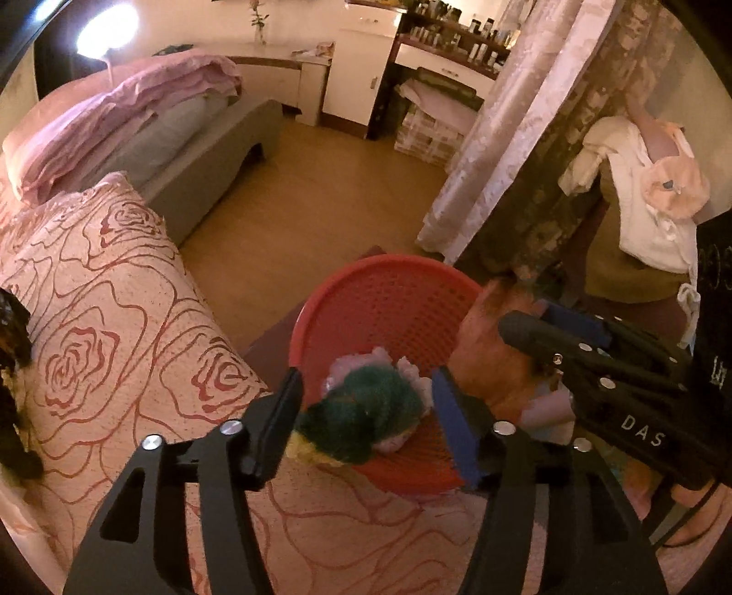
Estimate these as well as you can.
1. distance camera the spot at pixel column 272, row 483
0.113 meters
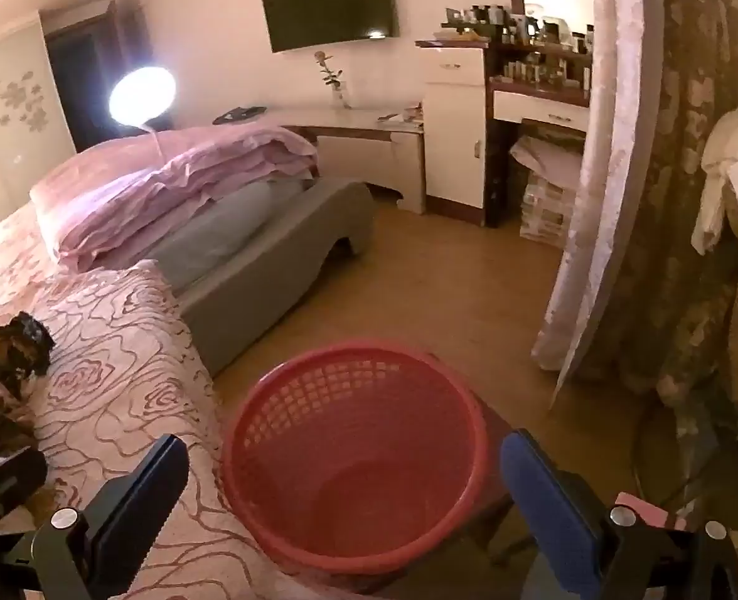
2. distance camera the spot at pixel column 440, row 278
1.354 meters
